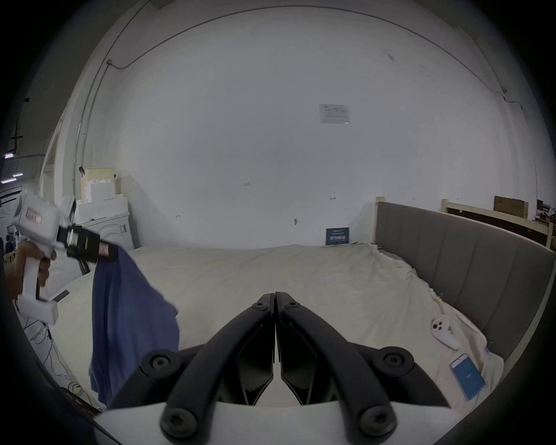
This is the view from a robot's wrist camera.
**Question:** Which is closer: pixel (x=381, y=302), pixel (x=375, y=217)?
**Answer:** Pixel (x=381, y=302)

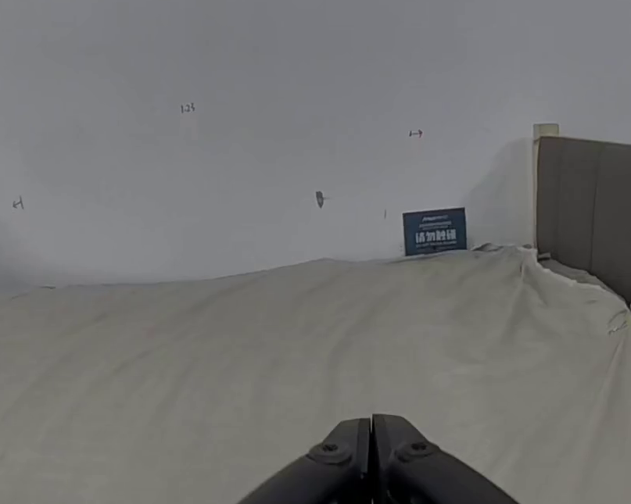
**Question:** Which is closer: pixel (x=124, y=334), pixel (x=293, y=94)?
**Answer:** Pixel (x=124, y=334)

